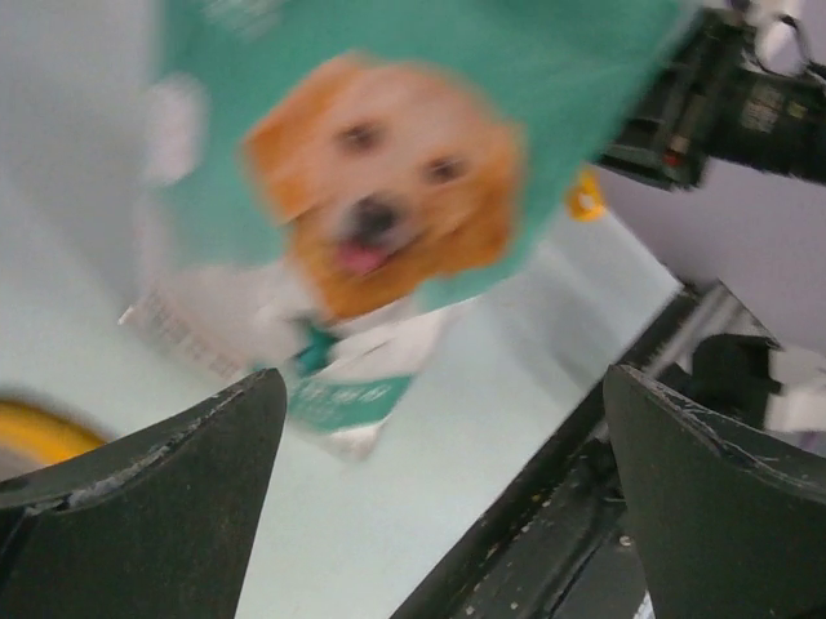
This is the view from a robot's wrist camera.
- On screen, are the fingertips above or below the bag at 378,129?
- The fingertips appear below the bag at 378,129 in the picture.
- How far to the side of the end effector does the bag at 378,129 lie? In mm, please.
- I need to move sideways to line up with the bag at 378,129, and the move is 25 millimeters to the left.
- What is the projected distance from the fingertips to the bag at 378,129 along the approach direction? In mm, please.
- Ignoring sideways offset, the bag at 378,129 is ahead of the fingertips along the approach axis by 108 millimeters.
